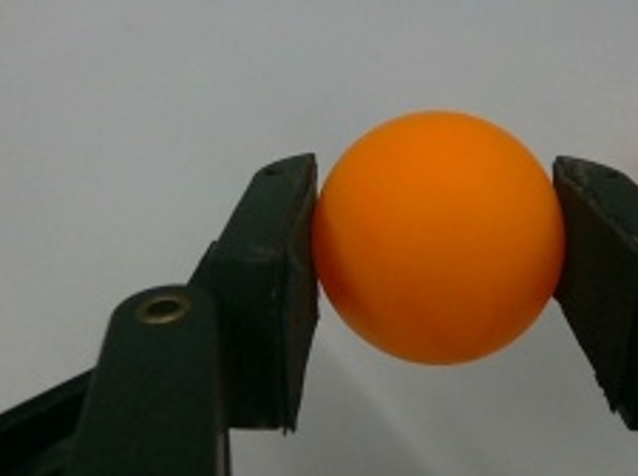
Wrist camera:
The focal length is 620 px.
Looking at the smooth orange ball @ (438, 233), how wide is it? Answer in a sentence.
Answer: From the image, the width of the smooth orange ball @ (438, 233) is estimated at 0.034 m.
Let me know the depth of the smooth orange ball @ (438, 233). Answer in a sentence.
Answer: The smooth orange ball @ (438, 233) has a depth from the camera of 0.073 m.
